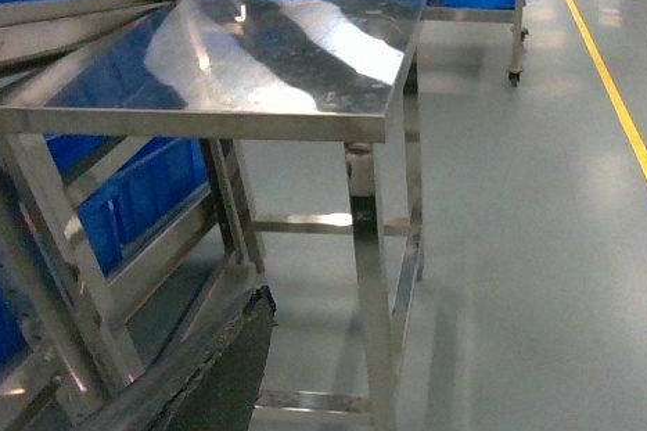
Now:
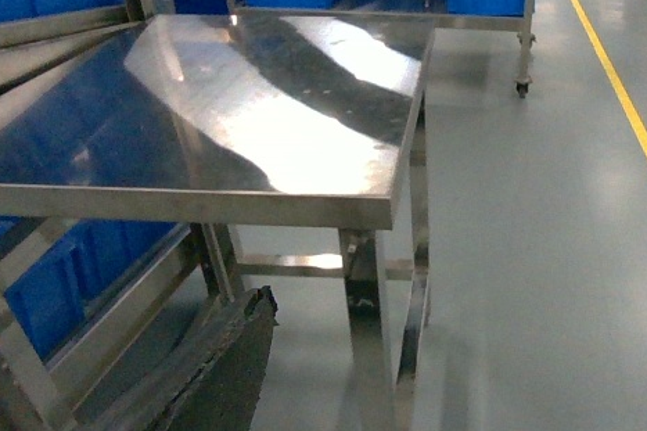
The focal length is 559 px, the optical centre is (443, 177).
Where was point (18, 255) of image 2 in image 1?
[83, 183]
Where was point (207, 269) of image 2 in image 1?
[224, 228]
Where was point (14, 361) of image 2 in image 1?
[84, 271]
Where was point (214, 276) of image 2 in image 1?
[230, 234]
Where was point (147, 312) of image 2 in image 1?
[174, 258]
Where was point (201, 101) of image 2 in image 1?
[231, 58]
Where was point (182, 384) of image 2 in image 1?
on the gripper
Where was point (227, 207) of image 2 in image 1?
[259, 126]
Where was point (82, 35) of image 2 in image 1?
[126, 10]
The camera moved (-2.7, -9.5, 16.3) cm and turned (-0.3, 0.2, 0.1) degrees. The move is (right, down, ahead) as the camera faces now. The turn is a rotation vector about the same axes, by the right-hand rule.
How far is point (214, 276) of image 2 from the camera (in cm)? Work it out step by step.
Same point in image 1: (230, 234)
Lens distortion: small
Without the rotation = (230, 234) rotated by (0.3, -0.2, -0.1) degrees = (228, 231)
Shift in y = 231 - 276 = -45 px
Pixels from centre = 231 - 177 = 54 px
Depth = (focal length × move down - pixels from centre × move ahead) / shift = (559 × (-9.5) - 54 × 16.3) / (-45) = (-5310.5 - 880.2) / (-45) = -6190.7 / (-45) = 137.6 cm
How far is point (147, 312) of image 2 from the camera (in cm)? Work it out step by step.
Same point in image 1: (174, 258)
Lens distortion: small
Without the rotation = (174, 258) rotated by (0.3, -0.2, -0.1) degrees = (172, 256)
Shift in y = 256 - 312 = -56 px
Pixels from centre = 256 - 177 = 79 px
Depth = (focal length × move down - pixels from centre × move ahead) / shift = (559 × (-9.5) - 79 × 16.3) / (-56) = (-5310.5 - 1287.7) / (-56) = -6598.2 / (-56) = 117.8 cm
